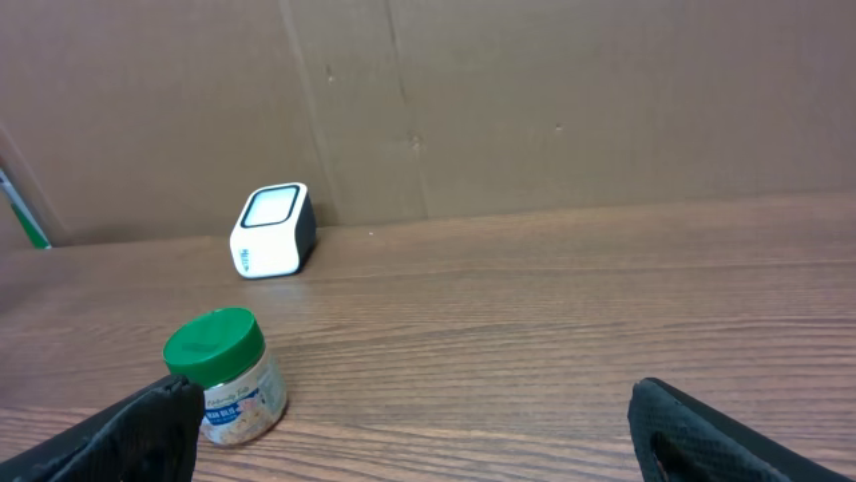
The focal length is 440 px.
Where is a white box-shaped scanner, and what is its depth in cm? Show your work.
Position in the image: (272, 241)
Opposite edges: (231, 235), (314, 226)
Size in pixels = sqrt((314 - 231)^2 + (235 - 226)^2) = 83 px
Actual size: about 10.8 cm
Depth = focal length * actual size / size in pixels = 440 * 10.8 / 83 = 57.3 cm
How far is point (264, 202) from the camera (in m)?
0.60
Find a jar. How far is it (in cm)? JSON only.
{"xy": [216, 352], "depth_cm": 29.5}
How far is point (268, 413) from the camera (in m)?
0.33
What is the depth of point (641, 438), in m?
0.09
